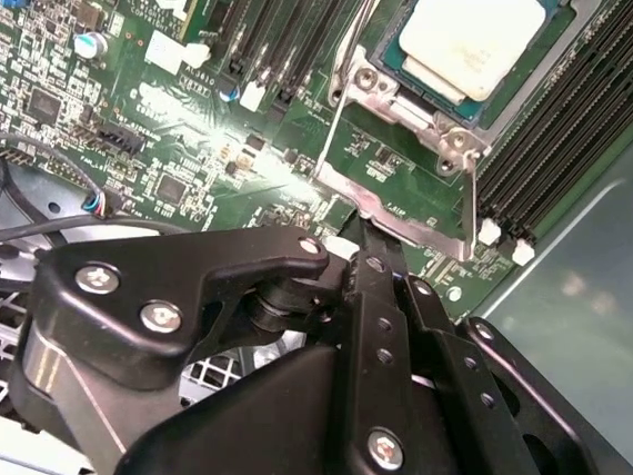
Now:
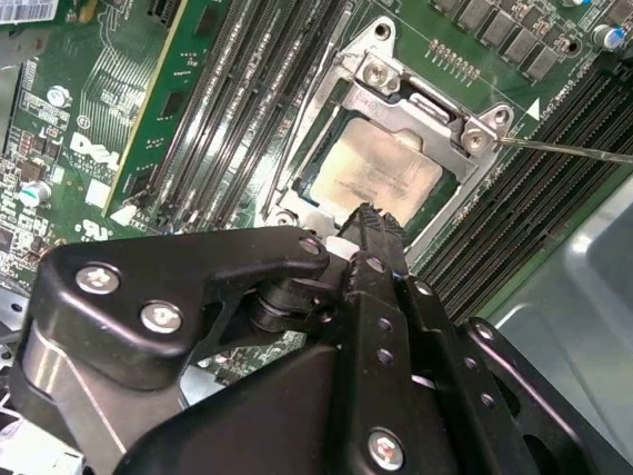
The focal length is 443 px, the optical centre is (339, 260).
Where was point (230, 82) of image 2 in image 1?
out of view
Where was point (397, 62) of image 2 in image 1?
out of view
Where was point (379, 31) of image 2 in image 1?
out of view
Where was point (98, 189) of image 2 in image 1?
[160, 44]
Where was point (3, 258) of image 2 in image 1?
[48, 134]
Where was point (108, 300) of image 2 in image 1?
on the gripper
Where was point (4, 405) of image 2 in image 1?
hidden
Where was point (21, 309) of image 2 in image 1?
[59, 209]
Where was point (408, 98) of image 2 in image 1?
out of view
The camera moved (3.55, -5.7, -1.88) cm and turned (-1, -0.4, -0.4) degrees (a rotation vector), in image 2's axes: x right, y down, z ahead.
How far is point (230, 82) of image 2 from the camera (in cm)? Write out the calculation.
Match in image 1: out of view, so can't triangulate
Estimated depth ≈ 16.2 cm
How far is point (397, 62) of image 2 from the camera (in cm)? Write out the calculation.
Match in image 1: out of view, so can't triangulate
Estimated depth ≈ 15.8 cm
